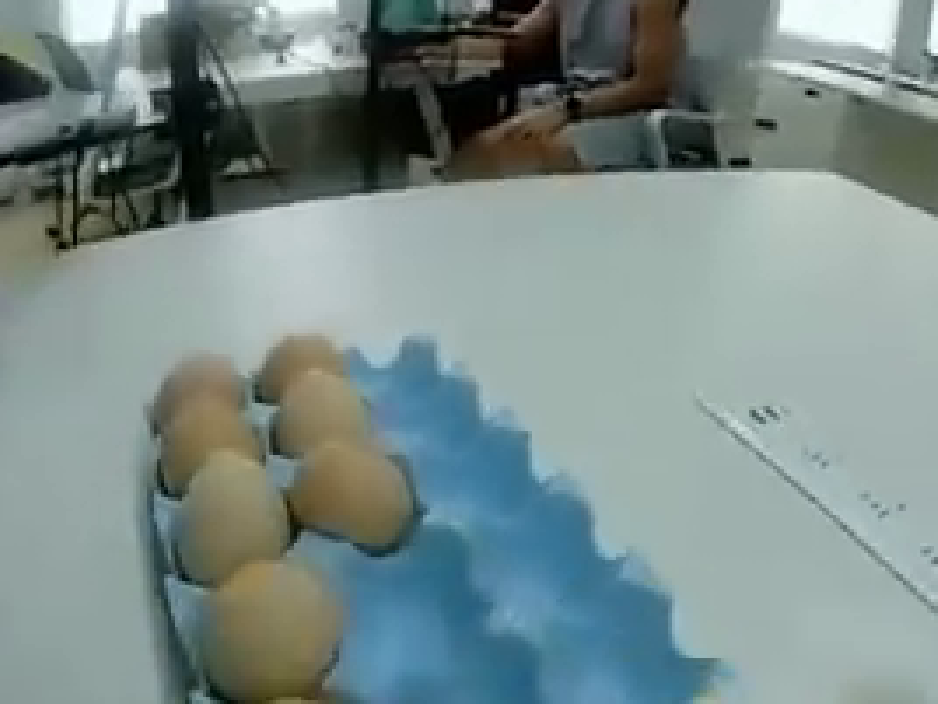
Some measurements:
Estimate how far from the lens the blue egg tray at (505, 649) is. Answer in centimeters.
20.7
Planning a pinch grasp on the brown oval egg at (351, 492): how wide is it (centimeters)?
4.0
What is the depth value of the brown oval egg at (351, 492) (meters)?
0.236
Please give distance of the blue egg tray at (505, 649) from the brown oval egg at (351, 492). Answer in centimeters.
7.3
